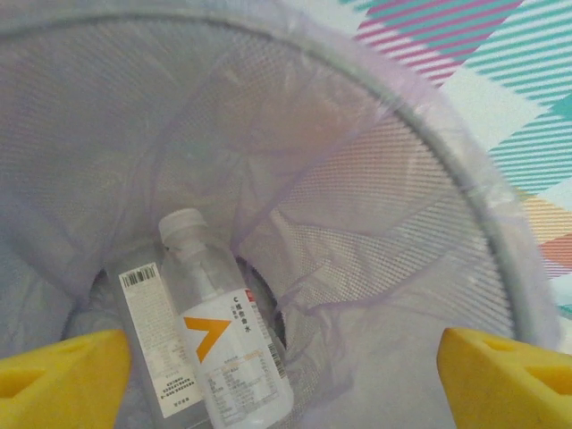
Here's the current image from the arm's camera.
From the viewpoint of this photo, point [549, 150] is 33 centimetres away.
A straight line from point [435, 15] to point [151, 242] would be 30 centimetres long.
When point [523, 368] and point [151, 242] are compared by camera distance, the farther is point [151, 242].
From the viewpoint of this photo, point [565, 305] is 57 centimetres away.
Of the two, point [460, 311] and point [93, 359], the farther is point [460, 311].
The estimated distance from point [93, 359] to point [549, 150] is 40 centimetres.
